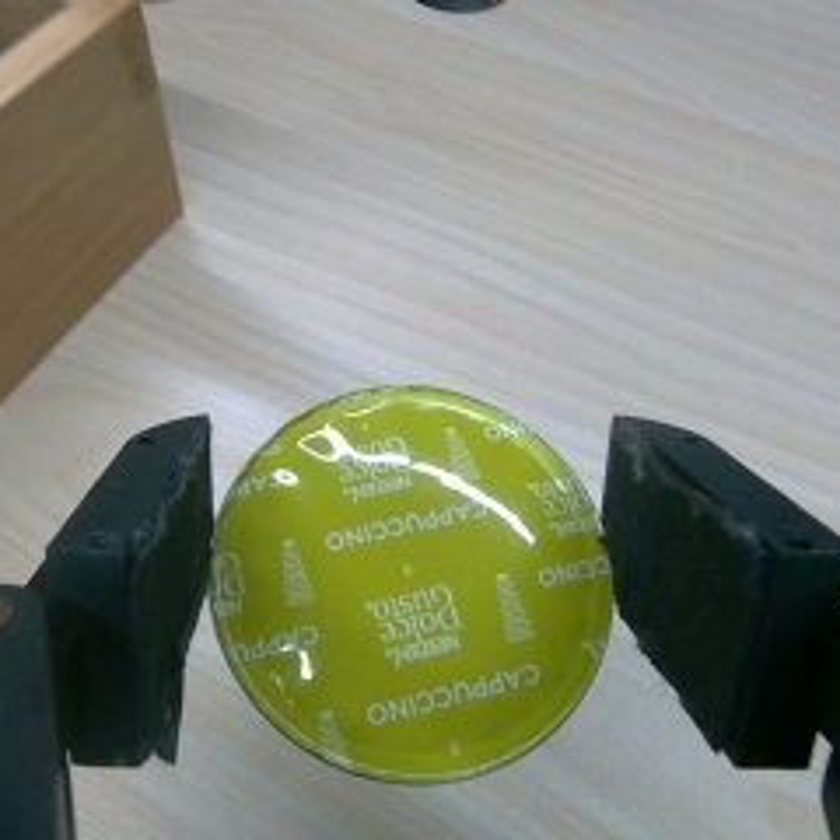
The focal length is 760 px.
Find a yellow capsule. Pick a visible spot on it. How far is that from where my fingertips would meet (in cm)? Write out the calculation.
Where the fingertips would meet: pixel (401, 463), depth ≈ 11.2 cm
Yellow capsule: pixel (411, 586), depth ≈ 8.0 cm
Ahead = object depth - fingertip depth = 8.0 - 11.2 = -3.2 cm
Right of the fingertips ≈ -0.2 cm
Down from the fingertips ≈ 1.1 cm
Distance = √(ahead² + right² + down²) = √((-3.2)² + (-0.2)² + 1.1²) = 3.4 cm
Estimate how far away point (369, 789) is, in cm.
16.5
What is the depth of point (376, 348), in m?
0.229
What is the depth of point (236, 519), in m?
0.086
